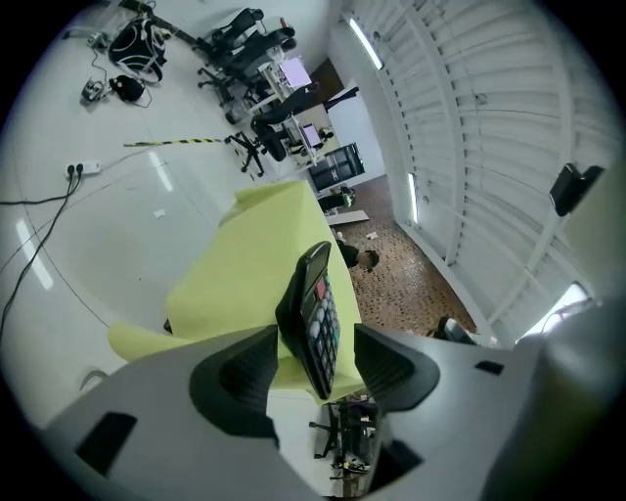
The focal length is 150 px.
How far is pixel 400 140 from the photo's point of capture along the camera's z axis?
2541 mm

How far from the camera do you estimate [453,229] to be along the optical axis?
212.0cm

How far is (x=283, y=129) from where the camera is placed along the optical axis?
3.922 ft

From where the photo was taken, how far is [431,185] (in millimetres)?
2489

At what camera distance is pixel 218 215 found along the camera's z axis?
960 mm

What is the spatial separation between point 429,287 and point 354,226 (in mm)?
3221

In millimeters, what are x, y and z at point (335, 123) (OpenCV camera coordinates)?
(876, -5739, 5389)

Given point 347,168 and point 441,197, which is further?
point 347,168

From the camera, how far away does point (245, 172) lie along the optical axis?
4.895 feet

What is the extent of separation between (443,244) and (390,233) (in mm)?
1531

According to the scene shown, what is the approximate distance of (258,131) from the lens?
1.250 meters

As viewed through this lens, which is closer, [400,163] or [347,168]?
[400,163]

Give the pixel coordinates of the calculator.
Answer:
[318, 312]

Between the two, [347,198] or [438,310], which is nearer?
[438,310]

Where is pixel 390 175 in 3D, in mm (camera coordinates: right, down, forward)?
(2037, -2064, 3502)

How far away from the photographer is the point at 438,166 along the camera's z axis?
6.694 feet

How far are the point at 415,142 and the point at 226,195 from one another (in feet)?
11.732

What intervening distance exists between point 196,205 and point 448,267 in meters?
4.024
